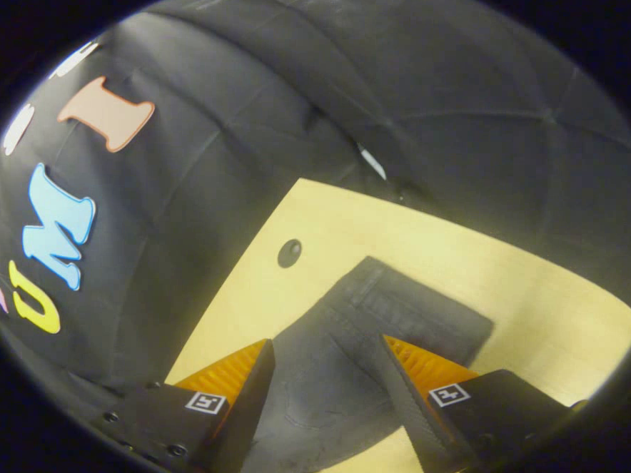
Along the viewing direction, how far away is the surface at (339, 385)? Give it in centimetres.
17.8cm
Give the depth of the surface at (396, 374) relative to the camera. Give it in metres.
0.090m
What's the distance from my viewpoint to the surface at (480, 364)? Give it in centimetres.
11.8cm
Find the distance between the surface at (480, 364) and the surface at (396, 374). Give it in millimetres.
101mm
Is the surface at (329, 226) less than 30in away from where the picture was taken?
Yep
